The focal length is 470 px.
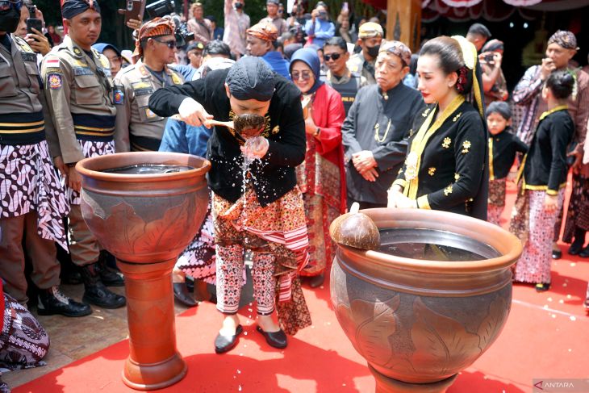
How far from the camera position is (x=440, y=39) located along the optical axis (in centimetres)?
218

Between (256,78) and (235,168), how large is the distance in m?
0.52

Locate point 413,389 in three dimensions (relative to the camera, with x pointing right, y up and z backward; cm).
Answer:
(40, -64, -158)

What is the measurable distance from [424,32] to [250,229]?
943cm

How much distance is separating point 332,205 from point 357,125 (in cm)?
61

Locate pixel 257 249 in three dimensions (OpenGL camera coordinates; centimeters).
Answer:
(-20, -29, -259)

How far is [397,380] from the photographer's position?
5.23 feet

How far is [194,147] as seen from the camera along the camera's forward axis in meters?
2.96

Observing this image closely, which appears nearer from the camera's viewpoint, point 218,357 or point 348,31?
point 218,357

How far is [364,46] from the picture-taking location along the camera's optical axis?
15.6 feet

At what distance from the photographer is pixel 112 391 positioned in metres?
2.25

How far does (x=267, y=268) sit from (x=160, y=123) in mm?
1449

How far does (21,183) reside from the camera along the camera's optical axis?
8.86 feet

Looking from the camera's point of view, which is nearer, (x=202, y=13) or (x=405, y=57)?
(x=405, y=57)

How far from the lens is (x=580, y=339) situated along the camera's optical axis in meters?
2.85

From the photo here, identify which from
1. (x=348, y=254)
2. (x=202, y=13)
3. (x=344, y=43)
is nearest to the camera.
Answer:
(x=348, y=254)

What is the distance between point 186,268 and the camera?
308 cm

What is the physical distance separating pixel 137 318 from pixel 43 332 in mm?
661

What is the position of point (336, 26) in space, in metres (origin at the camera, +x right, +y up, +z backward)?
(0.91, 3.71, -10.35)

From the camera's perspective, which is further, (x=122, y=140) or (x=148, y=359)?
(x=122, y=140)

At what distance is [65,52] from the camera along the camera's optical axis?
2969mm

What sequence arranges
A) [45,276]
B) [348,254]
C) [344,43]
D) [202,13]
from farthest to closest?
1. [202,13]
2. [344,43]
3. [45,276]
4. [348,254]

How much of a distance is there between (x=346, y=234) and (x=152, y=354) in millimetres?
1339
